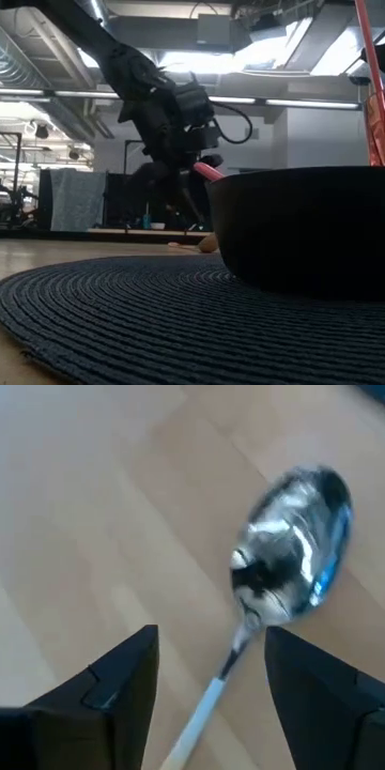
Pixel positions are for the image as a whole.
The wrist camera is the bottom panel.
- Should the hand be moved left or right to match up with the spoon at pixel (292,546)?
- right
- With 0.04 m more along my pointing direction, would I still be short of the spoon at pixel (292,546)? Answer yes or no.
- no
